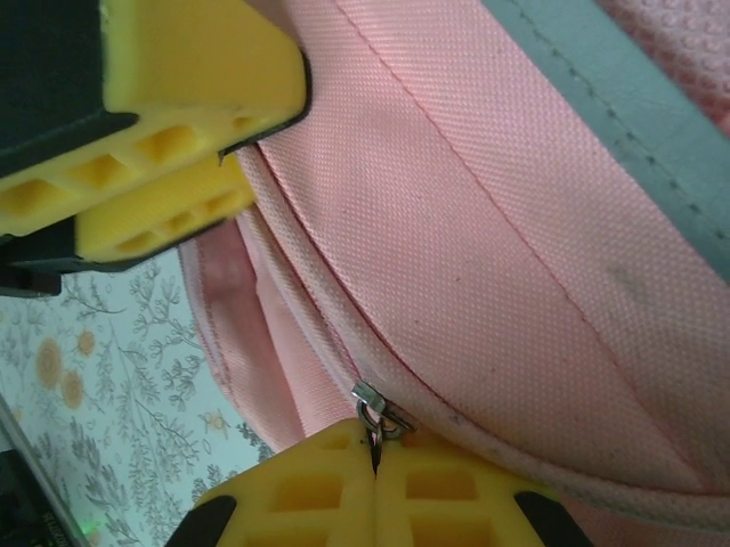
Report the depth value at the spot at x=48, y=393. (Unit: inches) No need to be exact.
around 14 inches

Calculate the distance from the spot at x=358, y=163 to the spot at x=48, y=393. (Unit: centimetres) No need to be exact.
around 39 centimetres

